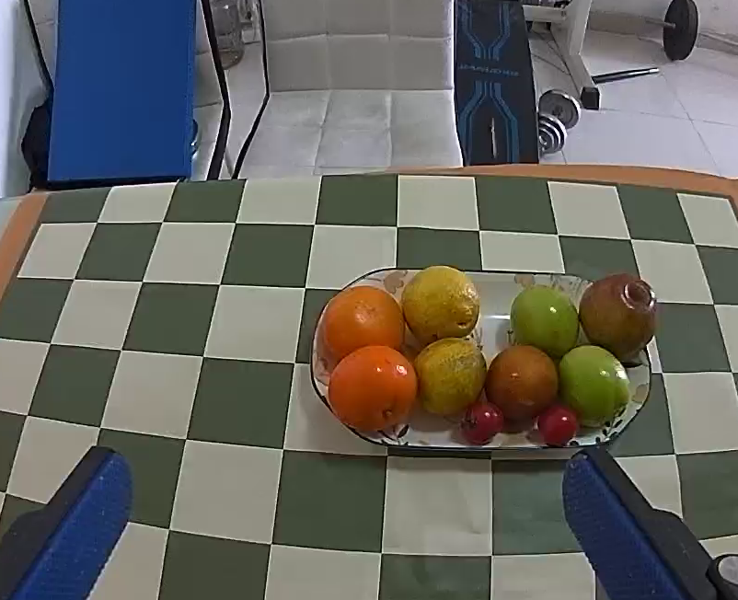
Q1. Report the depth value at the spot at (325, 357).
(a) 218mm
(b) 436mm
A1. b

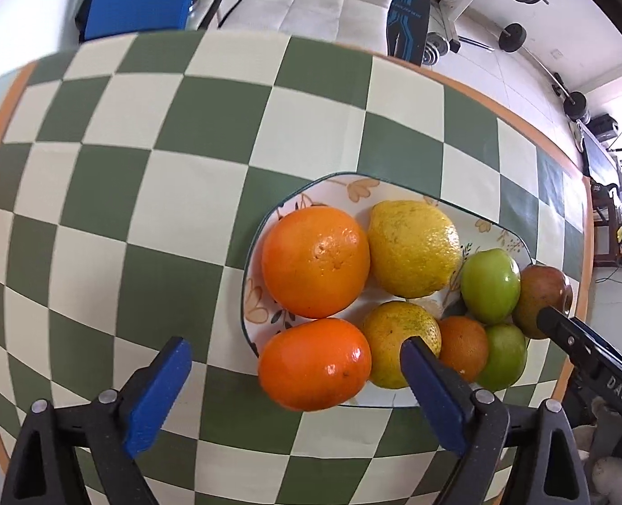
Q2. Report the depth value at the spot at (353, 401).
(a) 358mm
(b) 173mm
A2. b

